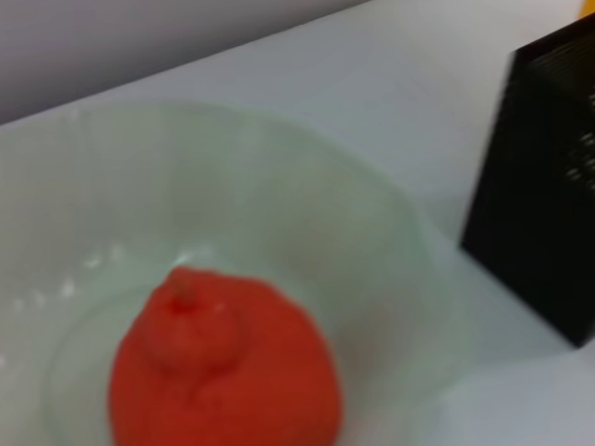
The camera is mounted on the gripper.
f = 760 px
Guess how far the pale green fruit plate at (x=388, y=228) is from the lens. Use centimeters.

I'd estimate 30.5 centimeters.

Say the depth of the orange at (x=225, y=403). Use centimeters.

About 24.7 centimeters from the camera.

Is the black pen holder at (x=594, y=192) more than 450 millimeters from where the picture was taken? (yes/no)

no

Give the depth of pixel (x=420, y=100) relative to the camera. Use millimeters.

I'd estimate 437 millimeters.

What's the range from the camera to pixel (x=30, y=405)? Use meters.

I'd estimate 0.297 meters.

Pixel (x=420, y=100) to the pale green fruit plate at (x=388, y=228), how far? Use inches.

Close to 6.1 inches.

